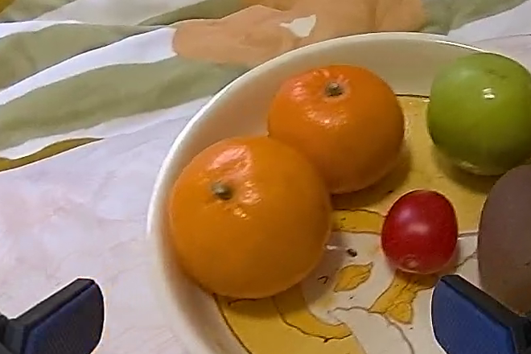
Input: Can you confirm whether the small round red tomato at (418, 233) is narrower than 50 mm?
Output: Yes
Input: With respect to the picture, does the green apple head down or up to reach the small round red tomato at (418, 233)?
Output: down
Input: Camera stays still; the green apple moves. Right or left to be horizontally centred?
Output: left
